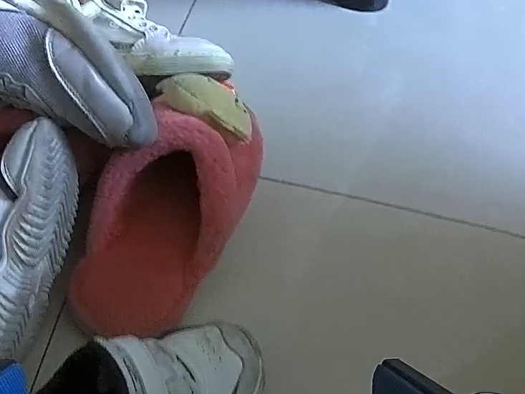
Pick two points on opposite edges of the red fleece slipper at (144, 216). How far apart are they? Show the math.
Actual size ≈ 8.7 cm
Opposite edges: (93, 202), (228, 240)
Size in pixels = √((228 - 93)² + (240 - 202)²) = 140 px
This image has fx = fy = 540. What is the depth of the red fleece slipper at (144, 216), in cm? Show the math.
Distance from the camera = focal length × actual size / size in pixels = 540 × 8.7 / 140 = 33.6 cm
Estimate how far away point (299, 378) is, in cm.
32.1
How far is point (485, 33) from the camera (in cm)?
59.0
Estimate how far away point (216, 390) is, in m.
0.28
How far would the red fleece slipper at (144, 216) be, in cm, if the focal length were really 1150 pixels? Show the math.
Distance from the camera = focal length × actual size / size in pixels = 1150 × 8.7 / 140 = 71.5 cm
